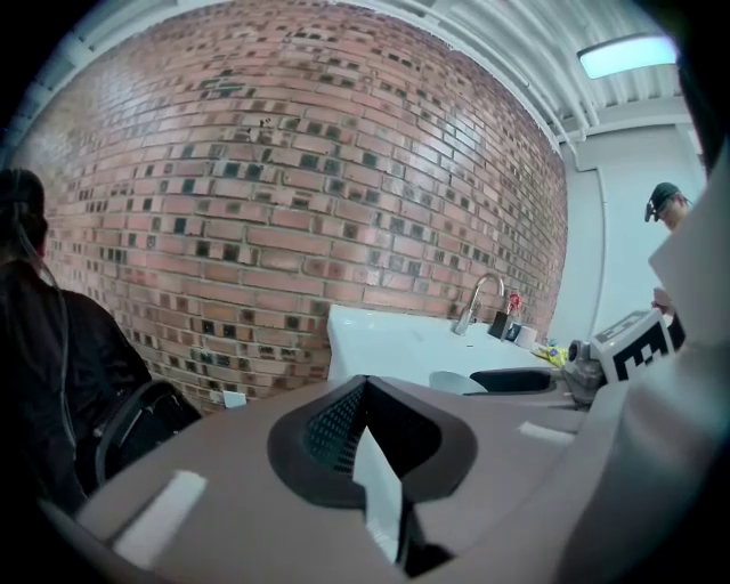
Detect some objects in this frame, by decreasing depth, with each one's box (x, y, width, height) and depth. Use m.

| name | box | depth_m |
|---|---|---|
| black container | [488, 311, 24, 30] | 0.653 |
| silver faucet | [453, 270, 51, 65] | 0.607 |

